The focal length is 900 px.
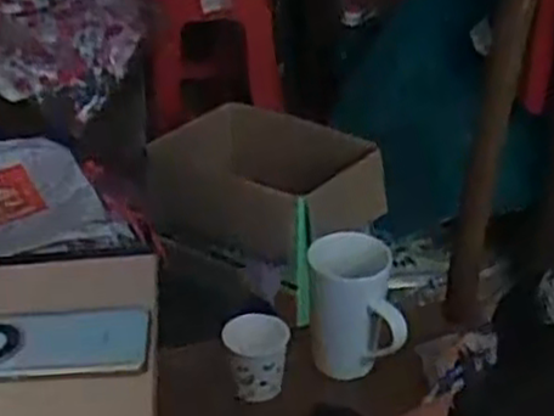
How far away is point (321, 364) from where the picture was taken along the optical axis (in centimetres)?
96.4

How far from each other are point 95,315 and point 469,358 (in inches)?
17.58

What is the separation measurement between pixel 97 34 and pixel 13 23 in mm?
150

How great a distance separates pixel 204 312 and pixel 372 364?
71.1cm

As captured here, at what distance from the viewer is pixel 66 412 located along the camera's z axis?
67.2 centimetres

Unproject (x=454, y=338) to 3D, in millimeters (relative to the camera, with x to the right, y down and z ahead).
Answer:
(203, 150, 1020)

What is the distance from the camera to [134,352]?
69.5 cm

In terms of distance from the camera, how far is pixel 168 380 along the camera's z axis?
92.8 cm

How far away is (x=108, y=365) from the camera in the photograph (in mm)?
689

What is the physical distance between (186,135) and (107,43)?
0.813 feet

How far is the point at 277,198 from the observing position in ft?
5.85

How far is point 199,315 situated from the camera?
163.5 centimetres

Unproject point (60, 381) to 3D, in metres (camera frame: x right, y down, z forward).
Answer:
(-0.168, 0.134, 0.679)

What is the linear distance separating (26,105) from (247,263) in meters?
0.52

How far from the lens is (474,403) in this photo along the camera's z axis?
0.33 metres

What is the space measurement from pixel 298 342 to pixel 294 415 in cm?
7.8

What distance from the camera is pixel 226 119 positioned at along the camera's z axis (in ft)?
5.95

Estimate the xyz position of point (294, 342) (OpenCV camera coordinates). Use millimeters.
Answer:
(19, 145, 954)
